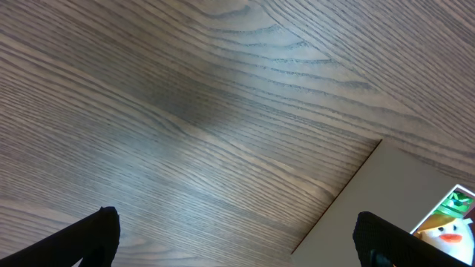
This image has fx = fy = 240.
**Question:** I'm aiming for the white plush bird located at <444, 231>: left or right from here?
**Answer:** right

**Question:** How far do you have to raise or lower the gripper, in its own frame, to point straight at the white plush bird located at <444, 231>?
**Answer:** 6.0 inches down

